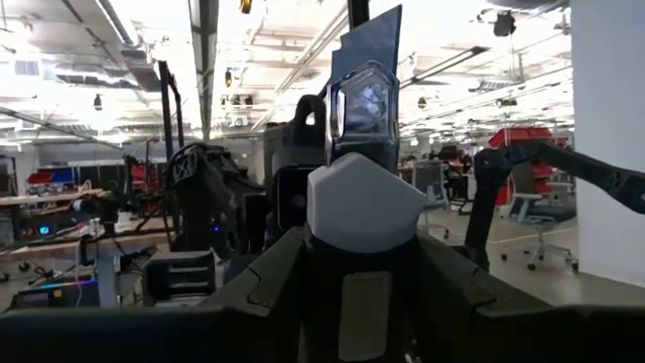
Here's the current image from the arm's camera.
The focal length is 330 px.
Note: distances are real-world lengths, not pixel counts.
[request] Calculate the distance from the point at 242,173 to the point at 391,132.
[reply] approx. 38.3 cm
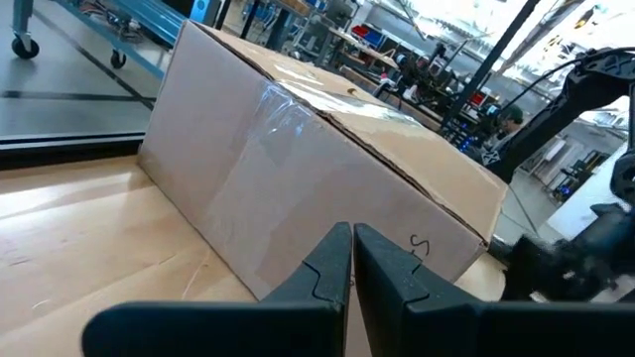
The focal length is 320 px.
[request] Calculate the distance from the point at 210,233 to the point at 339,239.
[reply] approx. 24.0 cm
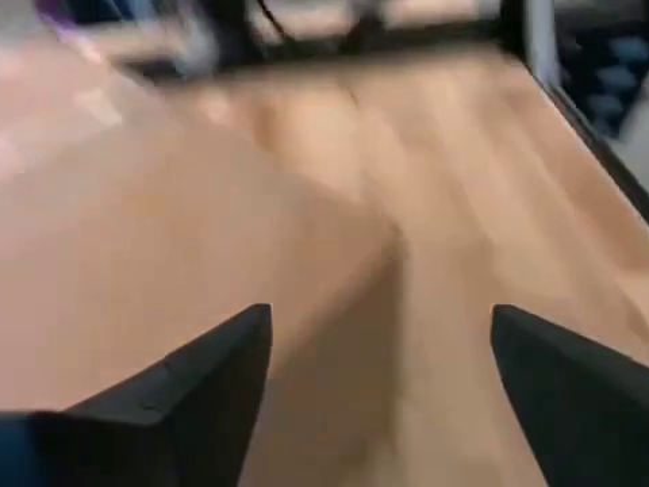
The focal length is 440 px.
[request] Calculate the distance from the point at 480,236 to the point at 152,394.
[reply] approx. 35.2 cm
